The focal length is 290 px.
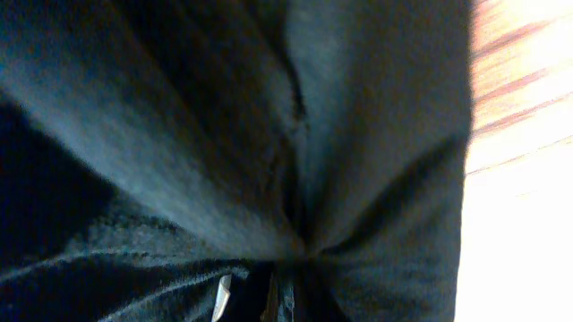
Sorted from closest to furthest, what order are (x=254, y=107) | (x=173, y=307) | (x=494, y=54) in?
(x=494, y=54) < (x=254, y=107) < (x=173, y=307)

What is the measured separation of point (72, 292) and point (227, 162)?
84 millimetres

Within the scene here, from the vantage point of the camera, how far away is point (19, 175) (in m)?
0.10

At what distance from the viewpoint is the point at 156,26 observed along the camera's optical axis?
0.09 metres

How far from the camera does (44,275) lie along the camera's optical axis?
112mm

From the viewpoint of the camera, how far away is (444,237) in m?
0.09

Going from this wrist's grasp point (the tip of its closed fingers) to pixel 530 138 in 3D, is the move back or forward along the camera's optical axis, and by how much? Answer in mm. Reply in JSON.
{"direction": "back", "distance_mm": 17}

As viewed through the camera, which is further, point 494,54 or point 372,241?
point 372,241

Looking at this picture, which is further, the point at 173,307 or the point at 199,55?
the point at 173,307

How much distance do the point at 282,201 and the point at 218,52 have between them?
0.05 m

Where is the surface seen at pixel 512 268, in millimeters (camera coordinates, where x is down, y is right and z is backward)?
(35, 73, -92)

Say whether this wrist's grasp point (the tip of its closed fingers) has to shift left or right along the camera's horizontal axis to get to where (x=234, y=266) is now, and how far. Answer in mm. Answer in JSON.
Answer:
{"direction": "left", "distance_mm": 18}

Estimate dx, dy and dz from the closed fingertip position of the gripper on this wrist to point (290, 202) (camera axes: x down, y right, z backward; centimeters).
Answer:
(-2.0, 0.2, -0.5)

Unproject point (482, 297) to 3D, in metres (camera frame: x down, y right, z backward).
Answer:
(0.047, 0.068, -0.098)

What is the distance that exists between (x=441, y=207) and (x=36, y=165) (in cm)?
14.2

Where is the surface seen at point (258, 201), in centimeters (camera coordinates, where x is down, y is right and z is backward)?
(1.4, -0.9, -9.8)

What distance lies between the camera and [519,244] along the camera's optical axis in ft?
0.29

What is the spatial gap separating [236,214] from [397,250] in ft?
0.18

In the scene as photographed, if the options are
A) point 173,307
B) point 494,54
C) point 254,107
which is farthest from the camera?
point 173,307

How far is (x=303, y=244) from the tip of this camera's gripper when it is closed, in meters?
0.01

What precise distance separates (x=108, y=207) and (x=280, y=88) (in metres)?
0.08

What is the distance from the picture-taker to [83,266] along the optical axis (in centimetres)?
11.4

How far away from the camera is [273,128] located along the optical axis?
9.6cm

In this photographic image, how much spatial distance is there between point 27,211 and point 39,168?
0.054ft

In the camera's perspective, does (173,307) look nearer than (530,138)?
No

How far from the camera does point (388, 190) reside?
0.306ft

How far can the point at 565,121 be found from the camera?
2.92 inches
